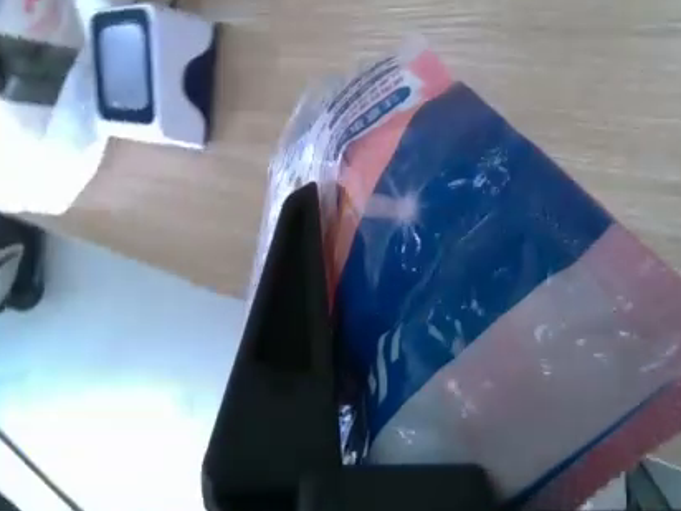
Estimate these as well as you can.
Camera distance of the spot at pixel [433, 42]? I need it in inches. That's 12.8in.
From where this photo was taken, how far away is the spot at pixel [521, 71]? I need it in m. 0.297m or so.
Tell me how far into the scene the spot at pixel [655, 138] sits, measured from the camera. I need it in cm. Maybe 26.6cm.
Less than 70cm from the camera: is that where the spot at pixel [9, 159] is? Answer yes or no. Yes.
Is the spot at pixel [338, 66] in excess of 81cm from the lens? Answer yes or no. No.
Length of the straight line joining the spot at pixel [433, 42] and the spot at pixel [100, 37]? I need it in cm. Looks like 28.2cm.
